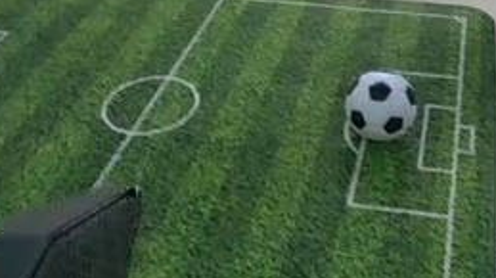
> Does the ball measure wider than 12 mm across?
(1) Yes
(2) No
(1) Yes
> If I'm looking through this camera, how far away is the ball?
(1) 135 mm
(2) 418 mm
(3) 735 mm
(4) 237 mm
(4) 237 mm
